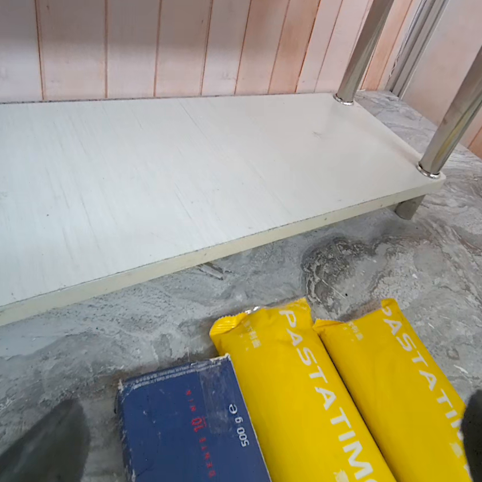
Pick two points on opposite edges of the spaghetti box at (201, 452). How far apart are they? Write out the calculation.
Real size ≈ 6.9 cm
Edges: (126, 469), (257, 441)
Size in pixels = √((257 - 126)² + (469 - 441)²) = 134 px
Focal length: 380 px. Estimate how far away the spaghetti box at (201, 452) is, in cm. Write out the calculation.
Distance from the camera = focal length × real size / size in pixels = 380 × 6.9 / 134 = 19.6 cm
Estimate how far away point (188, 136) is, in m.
0.373
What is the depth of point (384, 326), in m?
0.321
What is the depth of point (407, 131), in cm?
71.6
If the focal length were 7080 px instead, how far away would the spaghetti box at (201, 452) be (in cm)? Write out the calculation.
Distance from the camera = focal length × real size / size in pixels = 7080 × 6.9 / 134 = 364.6 cm
